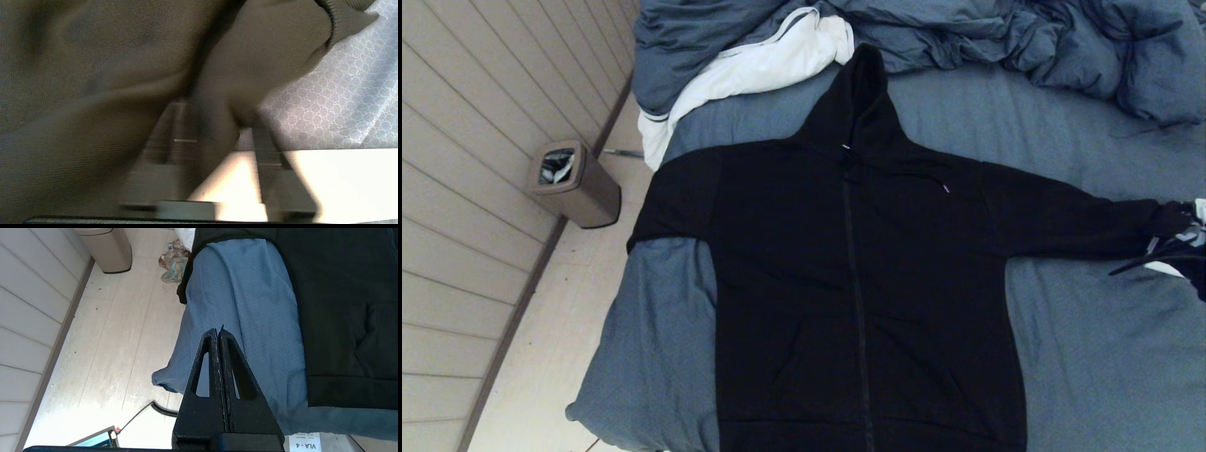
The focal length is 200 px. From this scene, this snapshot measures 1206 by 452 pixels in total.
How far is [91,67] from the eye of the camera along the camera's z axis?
0.10 metres

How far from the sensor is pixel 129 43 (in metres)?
0.11
